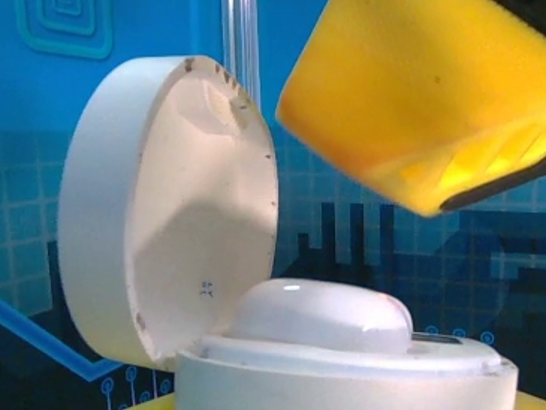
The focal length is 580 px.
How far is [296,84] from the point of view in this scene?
8.2 cm

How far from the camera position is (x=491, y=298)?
28.12 inches

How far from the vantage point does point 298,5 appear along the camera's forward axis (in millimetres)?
794

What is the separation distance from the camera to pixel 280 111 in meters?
0.08

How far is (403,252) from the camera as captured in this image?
766 mm

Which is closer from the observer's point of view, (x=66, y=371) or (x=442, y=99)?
(x=442, y=99)

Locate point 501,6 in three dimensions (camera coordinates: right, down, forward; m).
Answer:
(0.043, -0.037, 0.104)

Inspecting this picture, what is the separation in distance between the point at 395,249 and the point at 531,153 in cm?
68.0

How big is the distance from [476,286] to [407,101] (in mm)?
692

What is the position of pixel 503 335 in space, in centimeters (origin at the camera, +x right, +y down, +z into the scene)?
(29.4, 16.7, 71.2)

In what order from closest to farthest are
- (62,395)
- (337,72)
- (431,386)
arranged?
(431,386)
(337,72)
(62,395)

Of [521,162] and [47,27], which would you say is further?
[47,27]

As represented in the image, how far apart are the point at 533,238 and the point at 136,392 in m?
0.51

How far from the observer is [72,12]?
60.9 centimetres

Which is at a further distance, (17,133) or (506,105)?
(17,133)

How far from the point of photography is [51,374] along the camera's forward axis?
599mm

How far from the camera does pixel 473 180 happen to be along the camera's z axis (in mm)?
99

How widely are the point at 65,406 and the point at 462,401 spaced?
0.63 m

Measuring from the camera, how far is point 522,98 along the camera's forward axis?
90 millimetres

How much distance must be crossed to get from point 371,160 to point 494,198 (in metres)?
0.67

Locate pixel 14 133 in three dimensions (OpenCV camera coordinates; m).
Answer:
(-0.232, -0.064, 0.559)

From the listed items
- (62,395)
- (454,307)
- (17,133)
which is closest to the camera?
(17,133)

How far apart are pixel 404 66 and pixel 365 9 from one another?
0.01 metres
